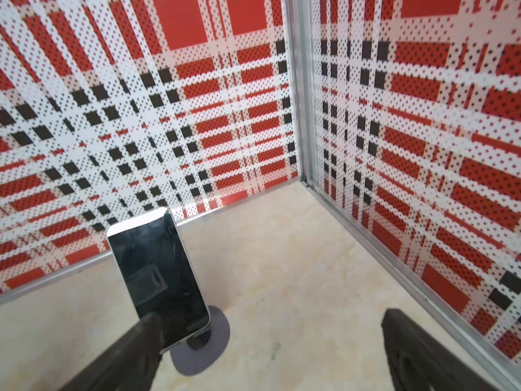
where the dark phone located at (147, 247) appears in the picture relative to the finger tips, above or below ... above
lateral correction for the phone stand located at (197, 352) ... 4.0 in left
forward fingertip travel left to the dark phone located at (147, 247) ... 6.0 in
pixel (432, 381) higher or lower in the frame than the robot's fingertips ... lower
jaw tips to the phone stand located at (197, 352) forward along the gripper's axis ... 5.1 in
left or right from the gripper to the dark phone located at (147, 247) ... left
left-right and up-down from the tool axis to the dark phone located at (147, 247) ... 5.8 in left and 3.0 in down
